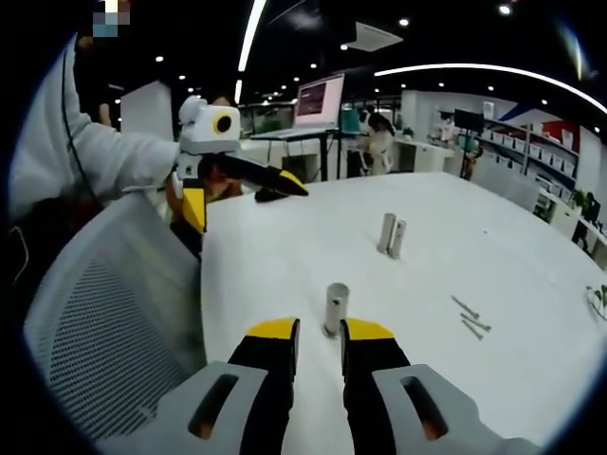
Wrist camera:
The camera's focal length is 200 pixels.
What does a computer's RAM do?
Temporarily holds data in use
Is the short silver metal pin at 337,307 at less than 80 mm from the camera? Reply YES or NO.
NO
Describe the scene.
A gripper with yellow-tipped fingers faces a white table holding a few small metal parts, while a second gripper is visible at the left. Behind the table is an open office with people, desks, shelves and bright ceiling lights.
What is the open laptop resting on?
The open laptop is on a raised black stand.
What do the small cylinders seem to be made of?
Silvery metal
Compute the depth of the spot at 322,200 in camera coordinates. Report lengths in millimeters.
About 520 mm
